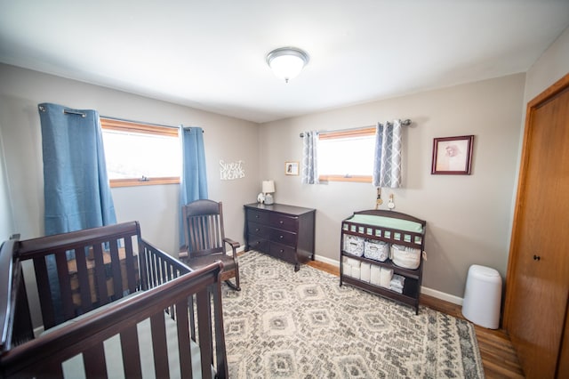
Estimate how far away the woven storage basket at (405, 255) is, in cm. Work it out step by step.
Edges: (390, 252), (421, 259)
Physical span ~ 32.6 cm
Span in pixels = sqrt((421 - 390)**2 + (259 - 252)**2) = 32 px
Focal length ~ 200 px
Depth = focal length * physical span / span in pixels = 200 * 32.6 / 32 = 203.8 cm
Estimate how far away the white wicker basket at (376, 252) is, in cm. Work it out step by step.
Edges: (363, 250), (389, 250)
Physical span ~ 29.0 cm
Span in pixels = 389 - 363 = 26 px
Depth = focal length * physical span / span in pixels = 200 * 29.0 / 26 = 223.1 cm
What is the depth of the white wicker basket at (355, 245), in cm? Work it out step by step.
Edges: (353, 235), (353, 255)
Physical span ~ 24.2 cm
Span in pixels = 255 - 235 = 20 px
Depth = focal length * physical span / span in pixels = 200 * 24.2 / 20 = 242.0 cm
